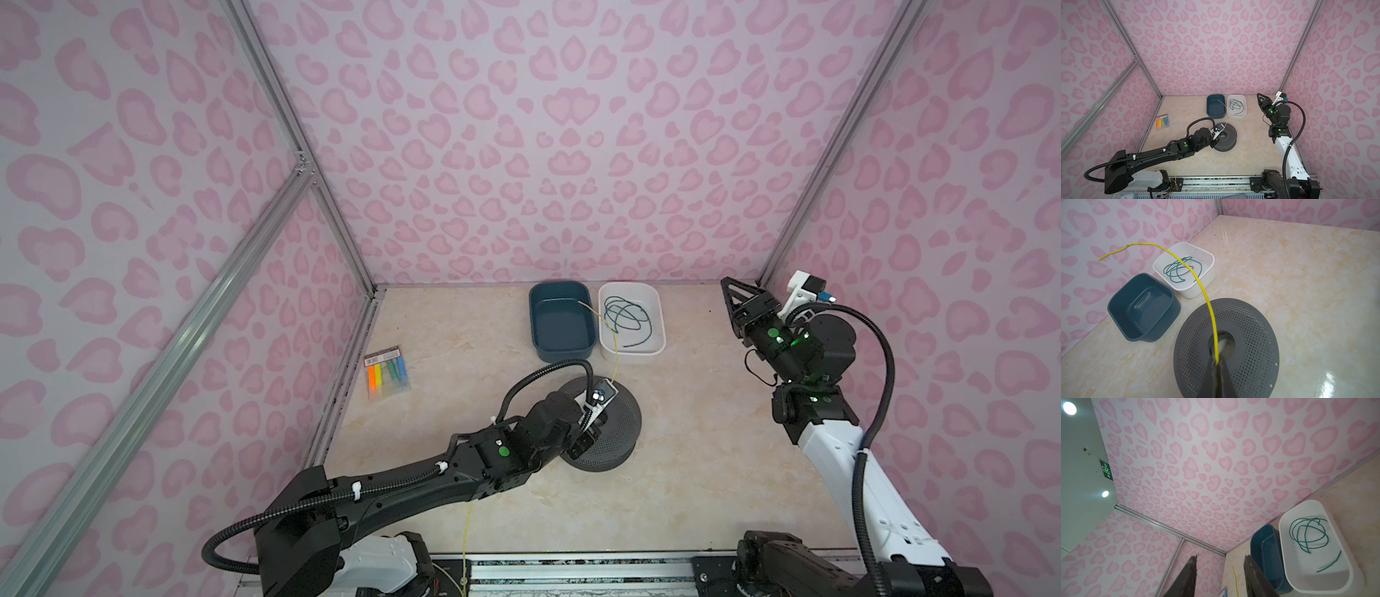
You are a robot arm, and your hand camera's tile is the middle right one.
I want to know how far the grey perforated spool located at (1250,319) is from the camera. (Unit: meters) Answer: Somewhere near 0.223 m.
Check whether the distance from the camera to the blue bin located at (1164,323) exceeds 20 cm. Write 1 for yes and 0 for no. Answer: 1
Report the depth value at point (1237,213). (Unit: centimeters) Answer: Approximately 63.2 cm.
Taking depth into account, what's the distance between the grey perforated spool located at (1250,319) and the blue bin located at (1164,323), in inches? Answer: Just about 9.2 in.
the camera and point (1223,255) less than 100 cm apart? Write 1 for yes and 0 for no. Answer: 1
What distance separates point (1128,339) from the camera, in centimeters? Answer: 27.9 cm from the camera.
